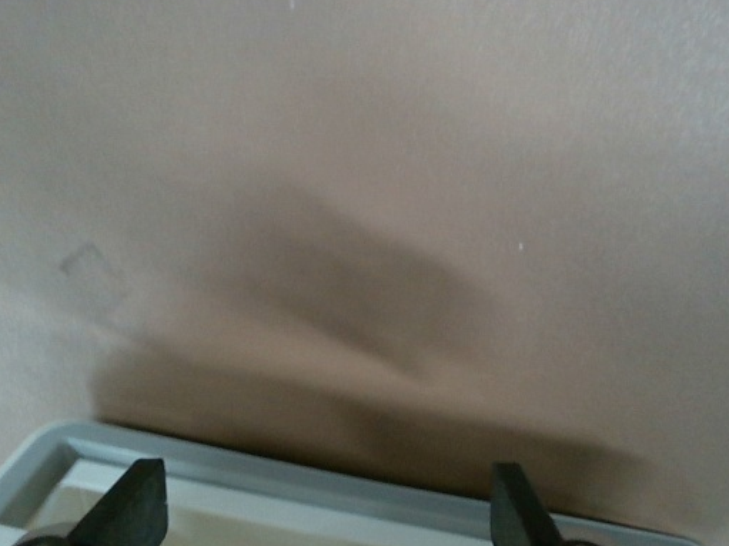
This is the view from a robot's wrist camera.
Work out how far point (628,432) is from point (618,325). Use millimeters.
48 mm.

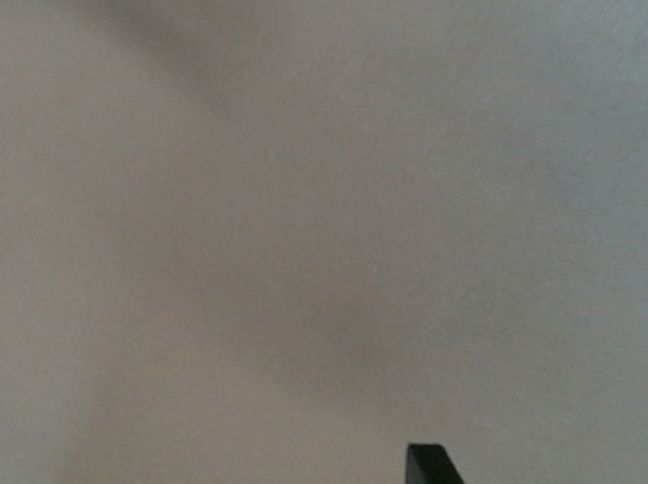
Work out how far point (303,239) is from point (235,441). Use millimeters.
127 mm.

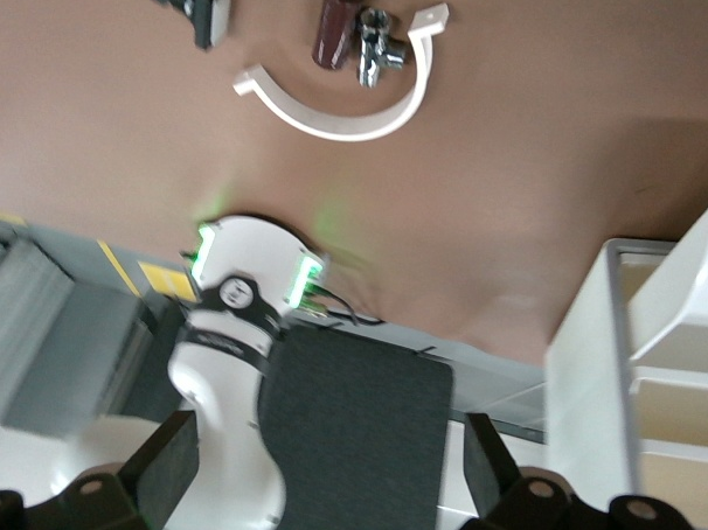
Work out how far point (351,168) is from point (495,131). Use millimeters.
162 mm.

